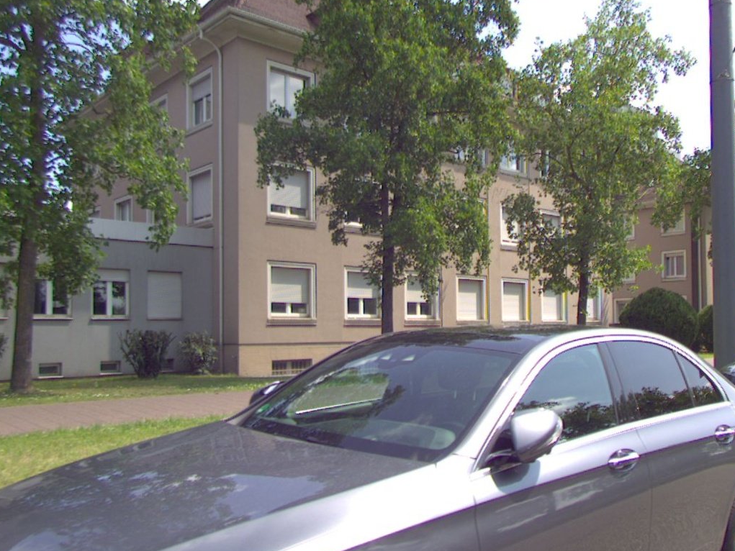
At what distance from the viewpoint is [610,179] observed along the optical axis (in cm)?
2642

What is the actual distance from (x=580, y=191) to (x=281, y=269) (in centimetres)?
1192

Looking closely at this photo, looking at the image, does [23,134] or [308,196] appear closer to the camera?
[23,134]

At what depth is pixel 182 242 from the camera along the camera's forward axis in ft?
84.5

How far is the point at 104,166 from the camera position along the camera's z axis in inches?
590

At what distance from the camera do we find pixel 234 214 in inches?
1000

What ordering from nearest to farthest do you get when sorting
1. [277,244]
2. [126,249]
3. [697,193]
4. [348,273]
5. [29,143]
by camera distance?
[29,143] < [126,249] < [277,244] < [348,273] < [697,193]

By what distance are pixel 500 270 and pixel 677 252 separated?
19.9 metres

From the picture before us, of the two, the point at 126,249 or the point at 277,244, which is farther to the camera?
the point at 277,244

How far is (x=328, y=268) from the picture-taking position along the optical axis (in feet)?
90.7

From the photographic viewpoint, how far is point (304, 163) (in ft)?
75.8

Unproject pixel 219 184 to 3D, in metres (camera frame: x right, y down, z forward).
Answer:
(-5.28, -3.11, 26.03)

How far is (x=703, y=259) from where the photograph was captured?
1823 inches

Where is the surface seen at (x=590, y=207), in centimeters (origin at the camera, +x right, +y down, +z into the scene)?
(847, -247, 2695)

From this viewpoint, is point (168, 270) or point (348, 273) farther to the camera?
point (348, 273)

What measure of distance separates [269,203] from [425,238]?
8719 mm

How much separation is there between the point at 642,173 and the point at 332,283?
12383mm

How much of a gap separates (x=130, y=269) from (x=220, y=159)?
496 centimetres

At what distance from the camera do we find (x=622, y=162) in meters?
28.4

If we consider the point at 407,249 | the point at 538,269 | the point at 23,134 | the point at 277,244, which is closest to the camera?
the point at 23,134

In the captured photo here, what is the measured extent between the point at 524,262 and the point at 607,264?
4.33 m

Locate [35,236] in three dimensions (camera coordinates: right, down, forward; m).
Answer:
(-7.17, -0.80, 15.77)

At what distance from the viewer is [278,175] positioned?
23.0 meters
